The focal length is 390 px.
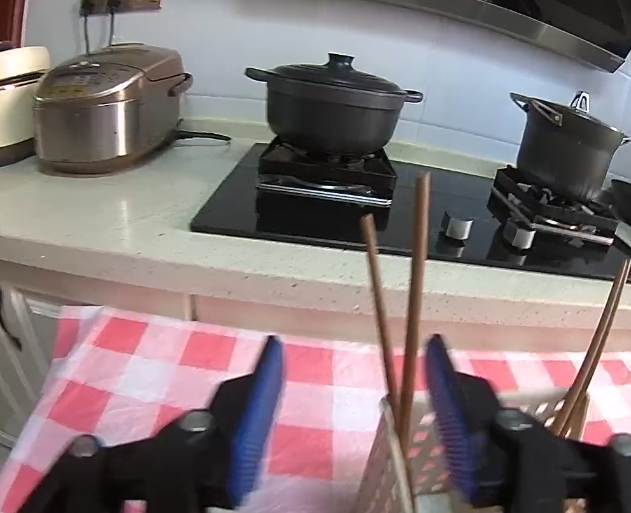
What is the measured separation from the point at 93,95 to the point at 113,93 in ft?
0.108

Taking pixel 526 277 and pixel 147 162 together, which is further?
pixel 147 162

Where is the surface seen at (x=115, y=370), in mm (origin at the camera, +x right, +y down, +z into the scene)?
(-219, 122, 375)

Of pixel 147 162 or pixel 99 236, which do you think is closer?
pixel 99 236

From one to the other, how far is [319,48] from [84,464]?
3.032 feet

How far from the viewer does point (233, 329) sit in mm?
463

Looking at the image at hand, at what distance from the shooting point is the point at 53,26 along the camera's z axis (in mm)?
775

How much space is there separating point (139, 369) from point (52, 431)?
0.124m

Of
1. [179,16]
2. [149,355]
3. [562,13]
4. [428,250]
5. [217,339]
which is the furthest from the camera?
[179,16]

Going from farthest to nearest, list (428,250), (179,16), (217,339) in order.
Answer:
(179,16)
(428,250)
(217,339)

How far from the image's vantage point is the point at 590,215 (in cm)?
59.4

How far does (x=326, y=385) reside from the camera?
1.315 feet

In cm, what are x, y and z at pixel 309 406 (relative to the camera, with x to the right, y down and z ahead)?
(-0.8, 14.9, 37.3)

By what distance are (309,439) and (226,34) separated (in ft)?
2.837

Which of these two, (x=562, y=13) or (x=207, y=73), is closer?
(x=562, y=13)

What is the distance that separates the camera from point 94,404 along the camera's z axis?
0.329m

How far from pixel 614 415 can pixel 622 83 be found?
3.138 feet

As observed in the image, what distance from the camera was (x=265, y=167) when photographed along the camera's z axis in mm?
585

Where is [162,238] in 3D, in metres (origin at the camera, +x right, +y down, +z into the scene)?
(-0.183, -0.021, 0.444)

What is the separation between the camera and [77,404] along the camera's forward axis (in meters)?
0.324

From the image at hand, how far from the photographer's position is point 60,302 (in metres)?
0.467

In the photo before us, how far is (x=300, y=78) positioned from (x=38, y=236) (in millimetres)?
425

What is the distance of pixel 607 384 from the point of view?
1.340 ft
